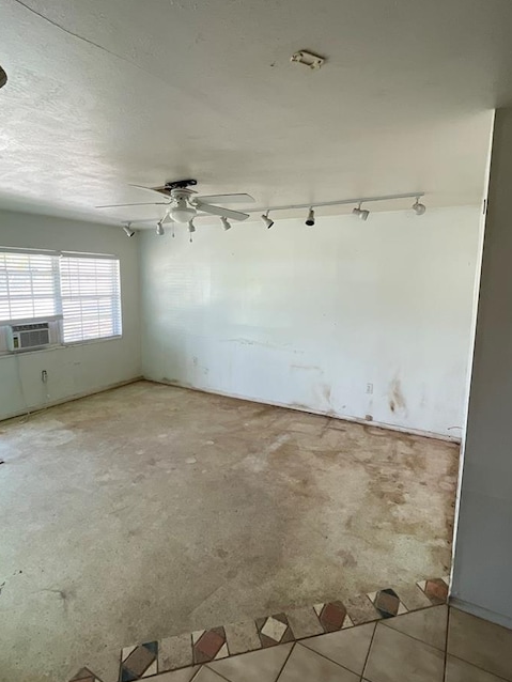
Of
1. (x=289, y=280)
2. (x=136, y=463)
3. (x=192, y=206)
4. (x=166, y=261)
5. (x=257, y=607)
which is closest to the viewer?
(x=257, y=607)

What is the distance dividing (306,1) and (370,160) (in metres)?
1.49

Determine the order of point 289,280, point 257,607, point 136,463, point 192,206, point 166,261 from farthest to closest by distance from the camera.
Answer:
point 166,261
point 289,280
point 136,463
point 192,206
point 257,607

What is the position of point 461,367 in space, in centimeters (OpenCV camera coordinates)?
(209, 26, 376)

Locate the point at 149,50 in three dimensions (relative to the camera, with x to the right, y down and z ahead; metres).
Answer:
(-0.36, -0.97, 1.18)

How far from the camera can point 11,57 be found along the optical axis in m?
1.22

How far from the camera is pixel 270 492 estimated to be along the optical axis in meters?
2.89

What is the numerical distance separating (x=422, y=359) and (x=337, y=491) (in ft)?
5.91

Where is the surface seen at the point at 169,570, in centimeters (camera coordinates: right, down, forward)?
(-49, 129, 211)

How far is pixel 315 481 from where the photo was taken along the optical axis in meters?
3.06

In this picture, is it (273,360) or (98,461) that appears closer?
(98,461)

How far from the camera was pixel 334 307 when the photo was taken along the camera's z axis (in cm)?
431

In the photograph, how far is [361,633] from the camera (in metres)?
1.76

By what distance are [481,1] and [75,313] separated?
503 centimetres

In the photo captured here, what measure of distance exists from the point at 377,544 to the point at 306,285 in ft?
9.40

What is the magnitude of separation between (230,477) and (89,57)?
9.33ft

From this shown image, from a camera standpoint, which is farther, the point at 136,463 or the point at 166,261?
the point at 166,261

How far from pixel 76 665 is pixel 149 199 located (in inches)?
127

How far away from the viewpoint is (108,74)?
4.32 ft

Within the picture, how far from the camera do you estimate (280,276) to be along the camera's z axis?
458 centimetres

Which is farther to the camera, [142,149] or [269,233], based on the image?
[269,233]

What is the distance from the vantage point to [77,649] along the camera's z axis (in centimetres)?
166

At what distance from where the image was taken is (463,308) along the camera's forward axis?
3.65 m
